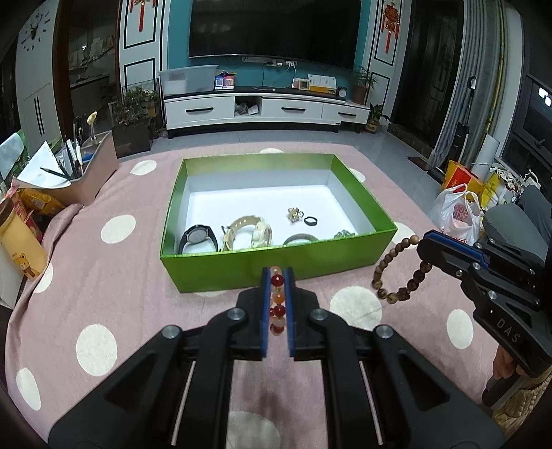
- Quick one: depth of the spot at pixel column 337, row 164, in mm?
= 372
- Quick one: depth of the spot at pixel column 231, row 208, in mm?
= 348
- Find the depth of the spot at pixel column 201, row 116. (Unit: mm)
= 1578
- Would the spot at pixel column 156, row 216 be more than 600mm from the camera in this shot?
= No
